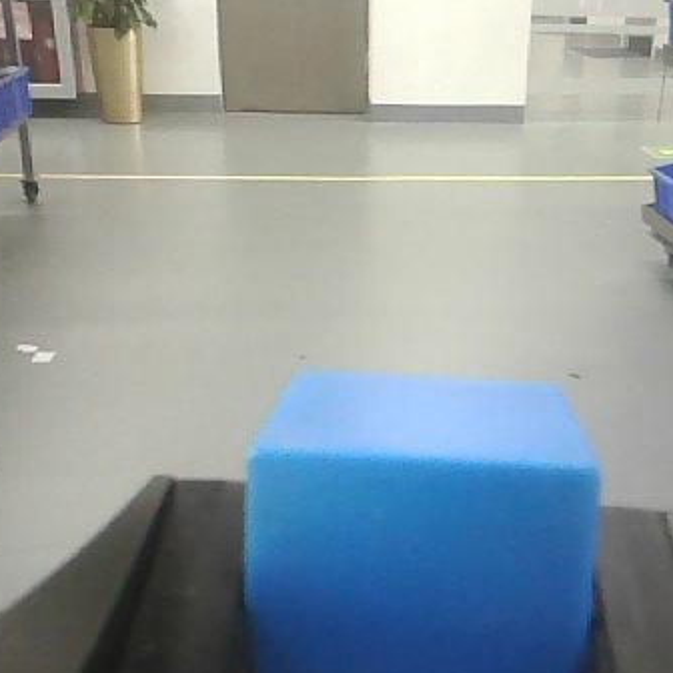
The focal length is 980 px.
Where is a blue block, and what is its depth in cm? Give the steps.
Position in the image: (421, 507)
Edge pixels: (247, 565), (591, 583)
Span in pixels = sqrt((591 - 247)^2 + (583 - 565)^2) = 344 px
Physical span: about 3.3 cm
Distance from the camera = focal length * physical span / span in pixels = 980 * 3.3 / 344 = 9.4 cm
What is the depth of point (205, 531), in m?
0.101
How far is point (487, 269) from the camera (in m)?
3.324
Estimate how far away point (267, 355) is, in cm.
265.2
